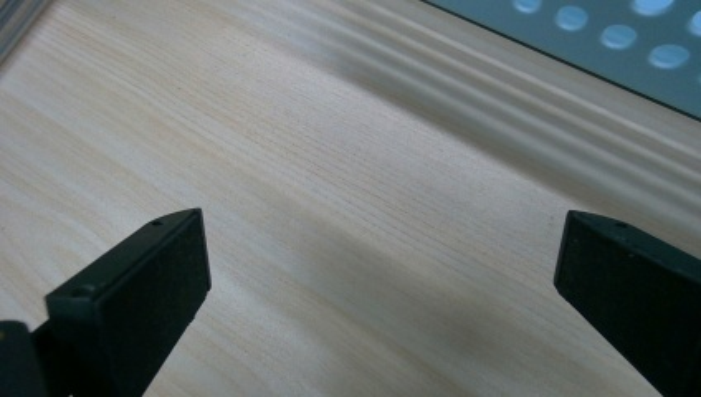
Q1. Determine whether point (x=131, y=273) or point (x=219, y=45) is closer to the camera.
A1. Point (x=131, y=273) is nearer.

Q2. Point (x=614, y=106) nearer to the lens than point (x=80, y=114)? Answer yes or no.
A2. Yes

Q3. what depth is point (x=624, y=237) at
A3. 71 millimeters from the camera.

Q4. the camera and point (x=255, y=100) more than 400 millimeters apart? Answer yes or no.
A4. No

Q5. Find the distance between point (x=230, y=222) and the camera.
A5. It's about 139 millimeters away.

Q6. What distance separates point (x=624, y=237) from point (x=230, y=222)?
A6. Best guess: 122 millimeters.

